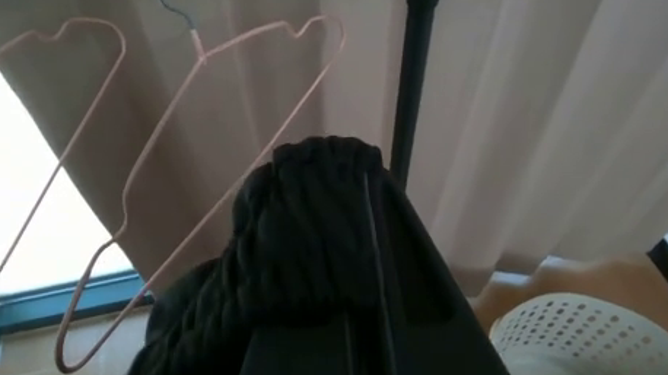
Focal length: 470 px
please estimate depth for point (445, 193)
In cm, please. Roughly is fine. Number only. 96
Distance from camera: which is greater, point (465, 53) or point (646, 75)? point (646, 75)
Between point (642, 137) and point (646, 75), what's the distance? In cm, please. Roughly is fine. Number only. 20
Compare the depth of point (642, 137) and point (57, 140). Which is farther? point (642, 137)
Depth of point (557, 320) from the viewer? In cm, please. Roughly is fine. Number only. 118
